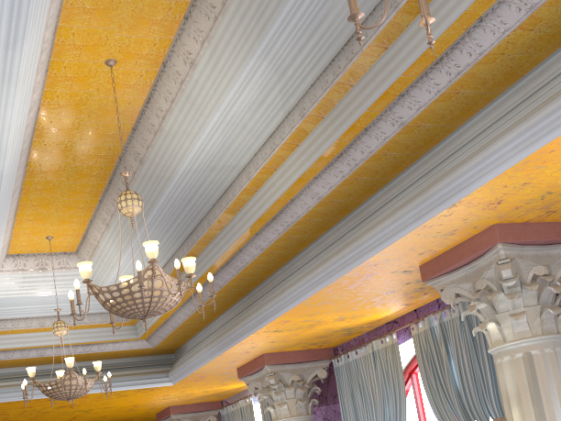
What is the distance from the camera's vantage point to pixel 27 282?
10194 millimetres

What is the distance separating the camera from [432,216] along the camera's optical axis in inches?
233

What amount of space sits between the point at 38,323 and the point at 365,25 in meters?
7.08

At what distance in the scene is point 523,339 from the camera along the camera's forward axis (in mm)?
6434

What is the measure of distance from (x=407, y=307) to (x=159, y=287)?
4163 mm

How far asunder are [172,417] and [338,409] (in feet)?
15.8

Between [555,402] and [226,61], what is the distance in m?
3.65

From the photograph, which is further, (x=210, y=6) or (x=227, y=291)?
(x=227, y=291)

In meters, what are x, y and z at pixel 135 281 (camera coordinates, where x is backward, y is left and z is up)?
(-5.47, 1.02, -0.49)

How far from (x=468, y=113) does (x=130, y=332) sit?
691 centimetres

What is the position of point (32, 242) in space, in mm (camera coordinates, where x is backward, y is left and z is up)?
(-9780, 3119, -389)

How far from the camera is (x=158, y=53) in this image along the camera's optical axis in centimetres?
643

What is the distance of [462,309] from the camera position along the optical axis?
26.6 ft

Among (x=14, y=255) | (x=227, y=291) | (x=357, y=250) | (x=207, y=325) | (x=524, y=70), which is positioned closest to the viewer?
(x=524, y=70)

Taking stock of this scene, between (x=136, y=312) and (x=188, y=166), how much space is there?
80.0 inches

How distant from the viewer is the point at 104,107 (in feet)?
23.1

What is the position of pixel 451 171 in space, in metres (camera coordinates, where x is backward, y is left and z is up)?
(-5.59, -1.15, 0.24)

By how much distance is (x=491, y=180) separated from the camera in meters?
5.36

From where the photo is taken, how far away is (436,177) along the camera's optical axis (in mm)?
5897

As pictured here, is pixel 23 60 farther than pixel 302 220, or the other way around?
pixel 302 220

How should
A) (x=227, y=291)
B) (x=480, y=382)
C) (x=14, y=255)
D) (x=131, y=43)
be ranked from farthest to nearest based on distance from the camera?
1. (x=14, y=255)
2. (x=227, y=291)
3. (x=480, y=382)
4. (x=131, y=43)

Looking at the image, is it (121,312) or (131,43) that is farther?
(131,43)

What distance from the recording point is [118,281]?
10.3 metres
